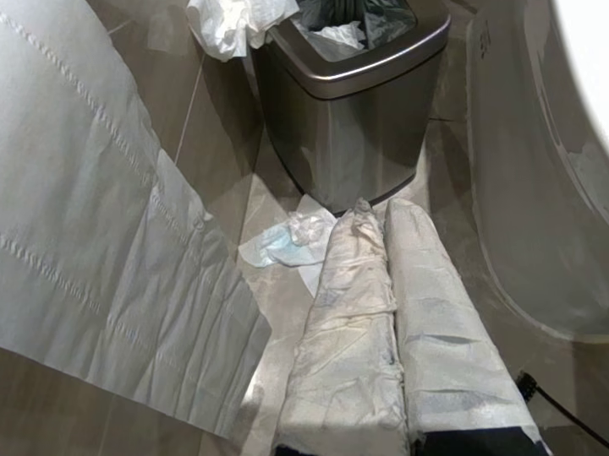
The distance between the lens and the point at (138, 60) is 43.8 centimetres.
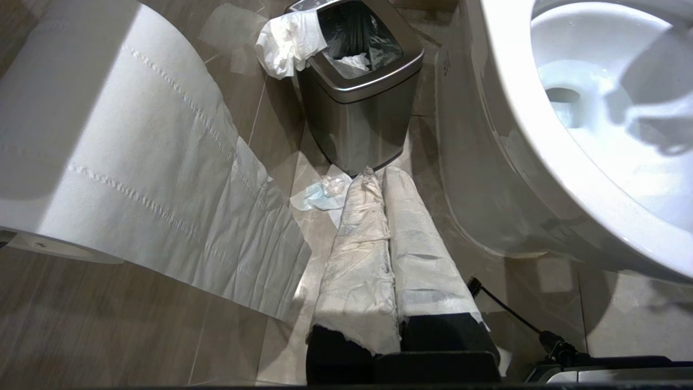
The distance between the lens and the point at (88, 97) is 12.7 centimetres.
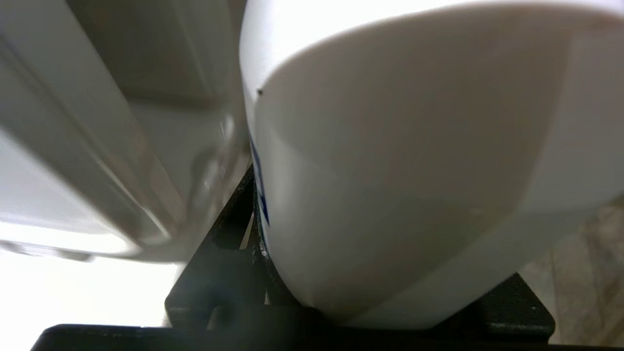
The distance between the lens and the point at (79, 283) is 15.3 centimetres.
